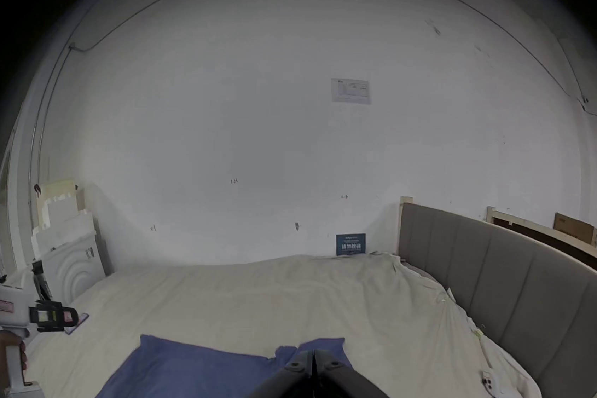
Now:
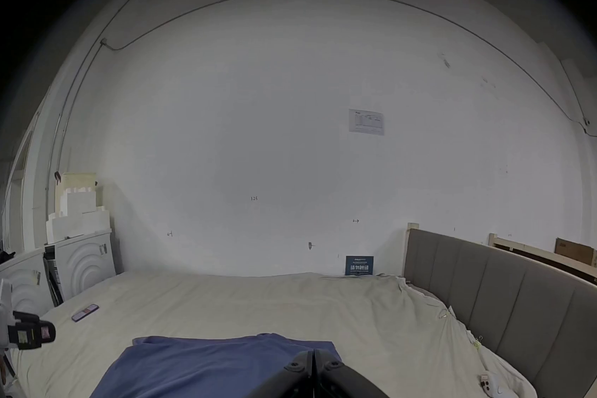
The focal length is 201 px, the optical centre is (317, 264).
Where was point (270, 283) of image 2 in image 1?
[256, 269]
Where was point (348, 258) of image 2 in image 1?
[339, 237]
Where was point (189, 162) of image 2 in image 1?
[164, 152]
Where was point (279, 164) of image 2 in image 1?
[258, 142]
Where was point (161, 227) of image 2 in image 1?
[143, 222]
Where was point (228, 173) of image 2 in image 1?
[205, 157]
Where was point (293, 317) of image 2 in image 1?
[279, 308]
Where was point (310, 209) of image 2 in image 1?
[294, 188]
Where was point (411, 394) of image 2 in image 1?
[406, 395]
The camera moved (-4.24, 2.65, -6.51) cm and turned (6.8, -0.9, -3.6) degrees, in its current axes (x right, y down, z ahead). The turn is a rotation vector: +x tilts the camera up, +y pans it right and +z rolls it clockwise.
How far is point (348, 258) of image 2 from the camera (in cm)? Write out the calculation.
Same point in image 1: (339, 237)
Lens distortion: small
With the camera's turn undone = (339, 237) rotated by (-6.8, 0.9, 3.6) degrees = (343, 262)
Shift in x = 343 - 348 = -5 px, too small to triangulate
Depth ≈ 123.3 cm
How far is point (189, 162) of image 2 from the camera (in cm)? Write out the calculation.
Same point in image 1: (164, 152)
Lens distortion: too large to triangulate
Depth ≈ 102.6 cm
